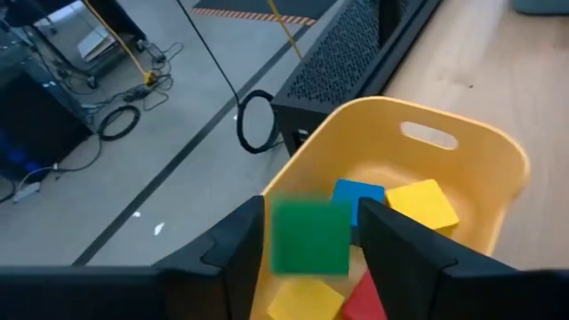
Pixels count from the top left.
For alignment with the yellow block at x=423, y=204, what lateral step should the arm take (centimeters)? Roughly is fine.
right 6 cm

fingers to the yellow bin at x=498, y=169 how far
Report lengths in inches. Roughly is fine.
4 in

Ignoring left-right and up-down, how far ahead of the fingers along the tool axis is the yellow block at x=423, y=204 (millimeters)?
41 mm

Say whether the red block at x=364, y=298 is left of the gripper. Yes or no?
no

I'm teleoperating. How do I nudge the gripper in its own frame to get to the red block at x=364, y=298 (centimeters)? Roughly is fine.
right 3 cm; down 5 cm; forward 1 cm

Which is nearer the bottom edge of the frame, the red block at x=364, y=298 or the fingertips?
the red block at x=364, y=298

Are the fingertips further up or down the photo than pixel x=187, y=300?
up

